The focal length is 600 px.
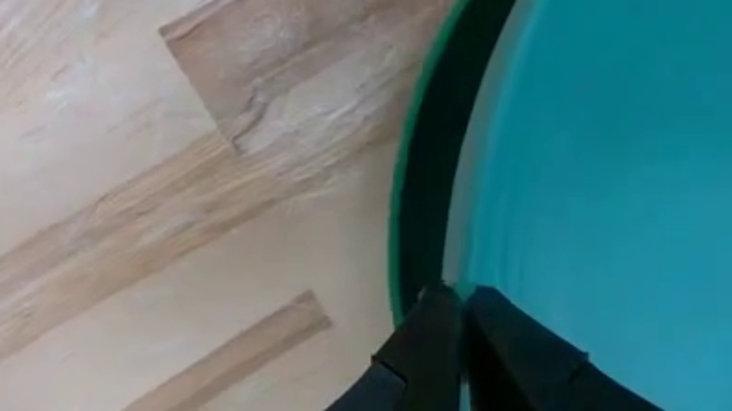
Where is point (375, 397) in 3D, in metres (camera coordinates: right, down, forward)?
(0.001, 0.020, 0.063)

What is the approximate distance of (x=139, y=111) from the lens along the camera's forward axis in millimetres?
180

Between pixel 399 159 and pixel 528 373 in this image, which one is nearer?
pixel 528 373

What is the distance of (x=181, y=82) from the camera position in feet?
0.599

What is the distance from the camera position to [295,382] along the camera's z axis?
0.644ft

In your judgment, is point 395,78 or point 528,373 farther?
point 395,78

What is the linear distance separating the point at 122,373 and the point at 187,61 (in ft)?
0.316

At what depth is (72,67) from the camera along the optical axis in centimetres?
17.6

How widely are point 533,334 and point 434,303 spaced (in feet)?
0.056

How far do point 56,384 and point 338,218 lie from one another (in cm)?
9.7

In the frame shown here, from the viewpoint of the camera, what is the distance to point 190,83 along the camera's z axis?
0.183 m

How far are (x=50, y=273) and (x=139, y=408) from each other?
0.049 metres

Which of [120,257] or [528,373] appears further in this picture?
[120,257]

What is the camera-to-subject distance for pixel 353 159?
196 mm

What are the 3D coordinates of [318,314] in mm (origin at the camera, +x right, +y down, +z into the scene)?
(-15, 36, 196)

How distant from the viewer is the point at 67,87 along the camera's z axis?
0.577 ft

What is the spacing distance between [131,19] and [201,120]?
0.035 metres

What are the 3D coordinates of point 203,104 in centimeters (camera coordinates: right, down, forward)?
(-4.9, -3.1, 18.4)

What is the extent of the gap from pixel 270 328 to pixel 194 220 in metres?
0.042

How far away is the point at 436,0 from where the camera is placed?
0.199 m

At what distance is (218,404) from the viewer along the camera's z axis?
0.192 meters
